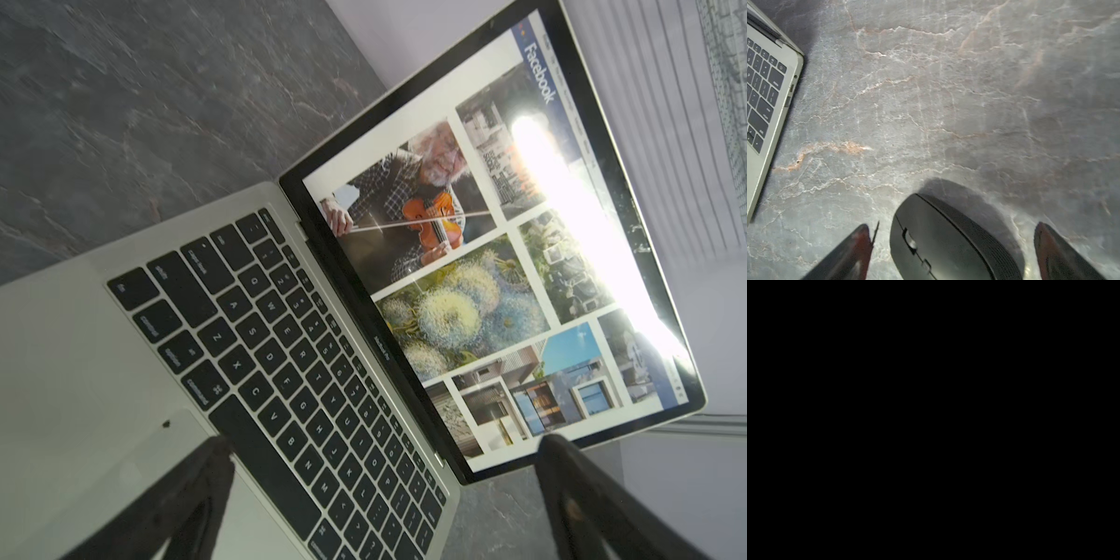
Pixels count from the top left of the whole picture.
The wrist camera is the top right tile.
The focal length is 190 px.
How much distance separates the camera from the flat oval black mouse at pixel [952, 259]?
The distance between the lens and the flat oval black mouse at pixel [952, 259] is 112 mm.
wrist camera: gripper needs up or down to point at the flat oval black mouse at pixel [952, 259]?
For the fingers to point right at the flat oval black mouse at pixel [952, 259], the wrist-cam view says move down.
